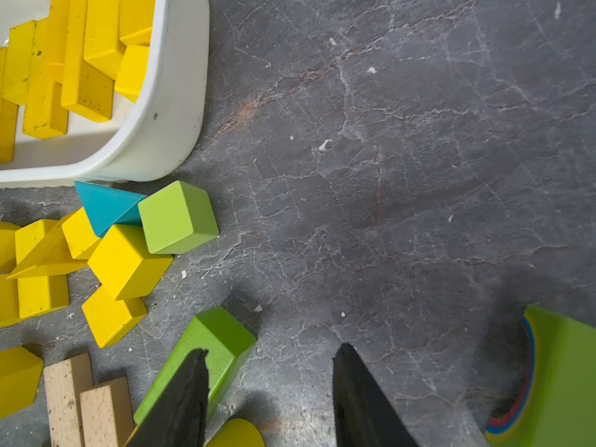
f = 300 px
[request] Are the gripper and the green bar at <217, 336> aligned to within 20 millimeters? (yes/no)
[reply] No.
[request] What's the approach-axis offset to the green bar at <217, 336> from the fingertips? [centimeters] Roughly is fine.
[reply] Approx. 4 centimeters.
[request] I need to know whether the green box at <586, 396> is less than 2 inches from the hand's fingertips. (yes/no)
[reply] No.
